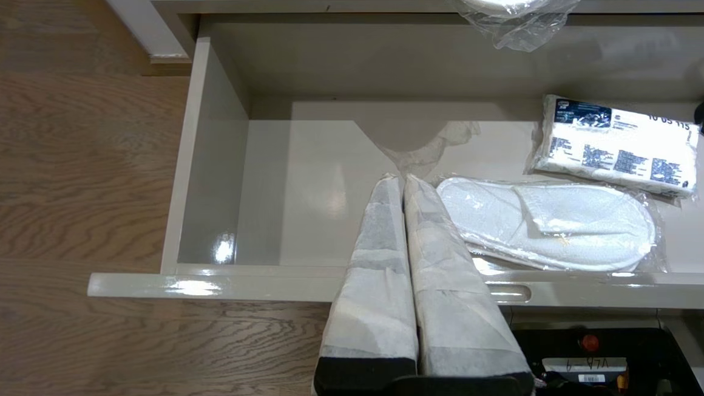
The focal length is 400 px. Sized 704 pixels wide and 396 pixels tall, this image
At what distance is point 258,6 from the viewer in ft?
1.302

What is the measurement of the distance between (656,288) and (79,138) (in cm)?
123.2

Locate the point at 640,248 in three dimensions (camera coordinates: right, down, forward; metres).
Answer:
(0.341, 0.059, 0.450)

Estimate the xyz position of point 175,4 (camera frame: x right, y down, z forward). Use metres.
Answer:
(-0.173, -0.189, 0.396)

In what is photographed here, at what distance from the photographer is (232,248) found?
0.511m

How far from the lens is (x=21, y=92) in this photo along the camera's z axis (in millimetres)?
1109

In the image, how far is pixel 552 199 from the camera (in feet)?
1.565

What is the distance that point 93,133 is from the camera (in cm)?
105.1

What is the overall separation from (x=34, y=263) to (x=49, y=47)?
0.620m

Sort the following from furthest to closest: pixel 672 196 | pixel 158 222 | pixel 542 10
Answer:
pixel 158 222 > pixel 672 196 > pixel 542 10

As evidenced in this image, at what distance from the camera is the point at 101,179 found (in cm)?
100.9

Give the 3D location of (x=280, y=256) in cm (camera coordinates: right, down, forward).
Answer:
(-9.3, 7.6, 51.3)

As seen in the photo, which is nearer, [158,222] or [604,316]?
[604,316]

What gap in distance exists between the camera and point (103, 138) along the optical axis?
104.5cm

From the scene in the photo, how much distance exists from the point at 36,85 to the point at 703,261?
150.6 centimetres

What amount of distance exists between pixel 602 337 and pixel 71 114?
1308 mm

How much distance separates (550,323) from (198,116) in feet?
1.893

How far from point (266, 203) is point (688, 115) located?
60.8cm

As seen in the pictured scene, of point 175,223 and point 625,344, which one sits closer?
point 175,223

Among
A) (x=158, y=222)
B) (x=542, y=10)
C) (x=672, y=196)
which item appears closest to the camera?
(x=542, y=10)

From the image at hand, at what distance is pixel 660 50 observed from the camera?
0.443 meters

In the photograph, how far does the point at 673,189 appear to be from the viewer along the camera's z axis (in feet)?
1.585

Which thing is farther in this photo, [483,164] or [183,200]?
[483,164]
